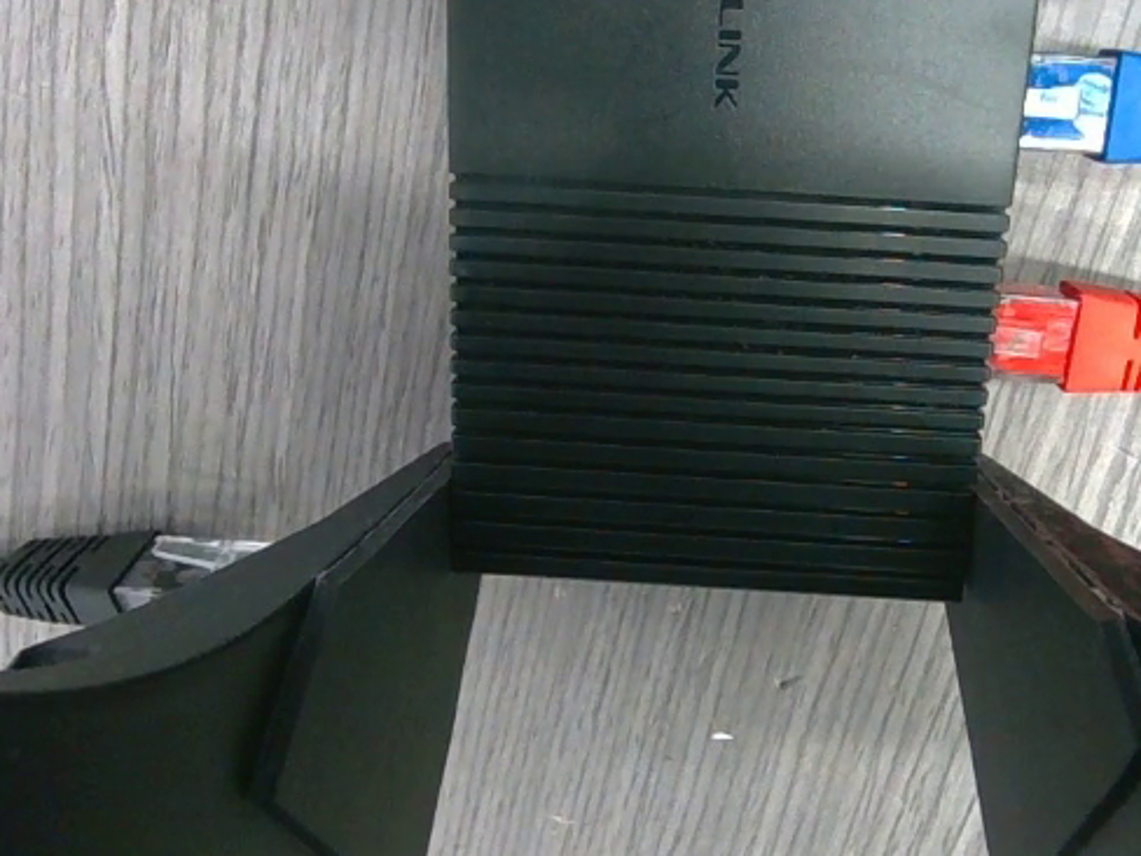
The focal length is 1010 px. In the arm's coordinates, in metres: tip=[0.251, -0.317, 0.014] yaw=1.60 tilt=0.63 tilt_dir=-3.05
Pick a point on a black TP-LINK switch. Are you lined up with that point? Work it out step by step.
Black TP-LINK switch: pixel (737, 176)
Spot straight below the gripper: (702, 467)
Gap right in the image ≈ 0.005 m
Gap up in the image ≈ 0.045 m
Image right, in the arm's axes = (cos(yaw), sin(yaw)) = (cos(1.60), sin(1.60)) = (-0.029, 1.000)
Image up, in the arm's axes = (-sin(yaw), cos(yaw)) = (-1.000, -0.029)
Move = gap right * image right + gap up * image up = 0.005 * (-0.029, 1.000) + 0.045 * (-1.000, -0.029) = (-0.045, 0.004) m
Goal = tip + move = (0.251, -0.317) + (-0.045, 0.004) = (0.206, -0.313) m
Length of the move = sqrt((-0.045)^2 + 0.004^2) = 0.045 m
Lined up (within 0.02 m)? 0.045 >= 0.02, so no
